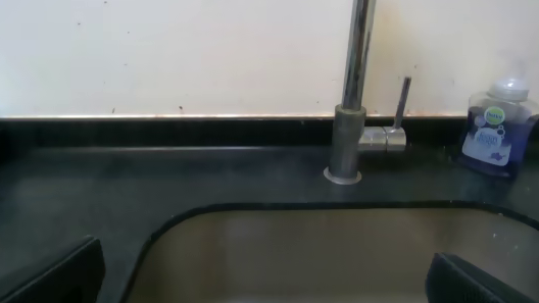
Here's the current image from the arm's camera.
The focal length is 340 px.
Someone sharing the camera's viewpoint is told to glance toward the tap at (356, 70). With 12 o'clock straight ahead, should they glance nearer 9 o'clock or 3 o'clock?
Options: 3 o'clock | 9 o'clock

3 o'clock

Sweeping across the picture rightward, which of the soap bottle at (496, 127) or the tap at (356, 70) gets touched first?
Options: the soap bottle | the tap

the tap

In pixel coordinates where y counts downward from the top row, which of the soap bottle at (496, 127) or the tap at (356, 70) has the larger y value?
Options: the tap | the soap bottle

the soap bottle

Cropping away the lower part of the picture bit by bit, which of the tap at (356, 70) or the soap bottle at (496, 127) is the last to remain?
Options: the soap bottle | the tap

the tap

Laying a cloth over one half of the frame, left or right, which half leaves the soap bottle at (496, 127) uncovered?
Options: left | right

left

